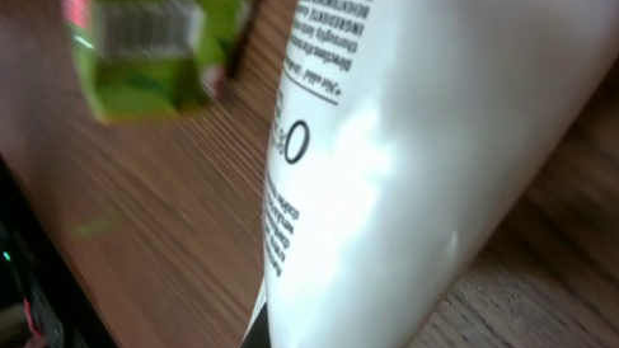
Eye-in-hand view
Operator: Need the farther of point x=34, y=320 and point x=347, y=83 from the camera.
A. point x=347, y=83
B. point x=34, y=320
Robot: B
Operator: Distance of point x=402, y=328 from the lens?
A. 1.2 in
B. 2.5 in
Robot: B
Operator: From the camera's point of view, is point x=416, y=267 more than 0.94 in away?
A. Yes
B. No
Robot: A
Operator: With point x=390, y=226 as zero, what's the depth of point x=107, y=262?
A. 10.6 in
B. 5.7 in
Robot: A
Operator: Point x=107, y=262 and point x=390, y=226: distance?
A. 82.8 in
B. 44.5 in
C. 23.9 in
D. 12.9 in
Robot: D
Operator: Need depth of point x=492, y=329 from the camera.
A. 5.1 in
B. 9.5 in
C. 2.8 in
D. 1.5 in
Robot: A
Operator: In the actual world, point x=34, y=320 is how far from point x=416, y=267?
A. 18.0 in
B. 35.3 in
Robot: A
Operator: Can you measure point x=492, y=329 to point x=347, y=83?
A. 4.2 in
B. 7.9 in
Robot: A
